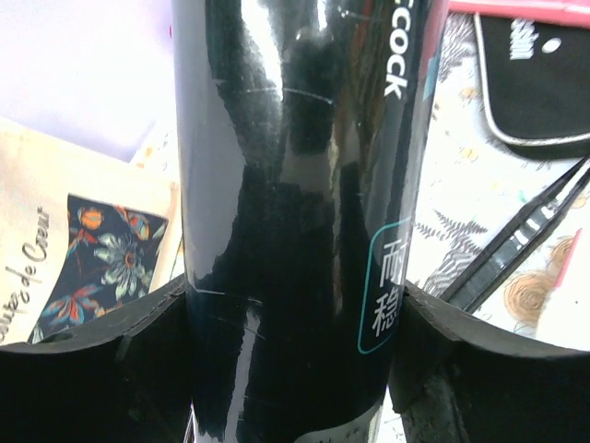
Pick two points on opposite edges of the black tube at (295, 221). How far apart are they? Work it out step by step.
Physical size ≈ 5.4 cm
Endpoints: (183, 221), (411, 221)
Size in pixels = 411 - 183 = 228 px
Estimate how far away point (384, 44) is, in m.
0.066
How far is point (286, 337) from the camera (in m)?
0.079
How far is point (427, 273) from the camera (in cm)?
30.6
